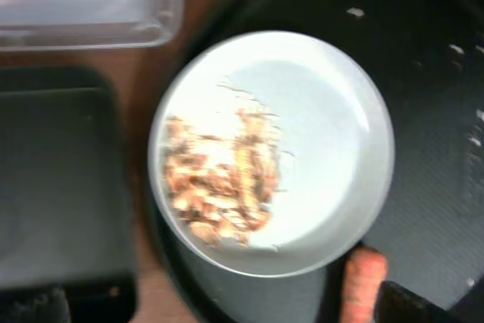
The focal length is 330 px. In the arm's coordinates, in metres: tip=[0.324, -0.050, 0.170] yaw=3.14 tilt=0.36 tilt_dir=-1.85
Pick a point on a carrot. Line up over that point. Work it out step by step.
Carrot: at (367, 266)
Where the gripper would land: (202, 204)
Error right in the image: about 0.133 m
Error up in the image: about -0.051 m
Image right, in the arm's axes = (cos(yaw), sin(yaw)) = (cos(3.14), sin(3.14)) = (-1.000, 0.002)
Image up, in the arm's axes = (-sin(yaw), cos(yaw)) = (-0.002, -1.000)
Move = error right * image right + error up * image up = 0.133 * (-1.000, 0.002) + (-0.051) * (-0.002, -1.000) = (-0.133, 0.051) m
New position = tip + move = (0.324, -0.050) + (-0.133, 0.051) = (0.191, 0.001) m
Length of the move = sqrt((-0.133)^2 + 0.051^2) = 0.142 m
Lined up to begin with (within 0.02 m)? 0.142 >= 0.02, so no
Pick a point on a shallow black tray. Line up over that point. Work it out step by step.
Shallow black tray: at (14, 207)
Where the gripper would land: (202, 204)
Error right in the image: about -0.144 m
Error up in the image: about -0.003 m
Image right, in the arm's axes = (cos(yaw), sin(yaw)) = (cos(3.14), sin(3.14)) = (-1.000, 0.002)
Image up, in the arm's axes = (-sin(yaw), cos(yaw)) = (-0.002, -1.000)
Move = error right * image right + error up * image up = -0.144 * (-1.000, 0.002) + (-0.003) * (-0.002, -1.000) = (0.144, 0.003) m
New position = tip + move = (0.324, -0.050) + (0.144, 0.003) = (0.468, -0.047) m
Length of the move = sqrt(0.144^2 + 0.003^2) = 0.144 m
Lined up to begin with (within 0.02 m)? 0.144 >= 0.02, so no
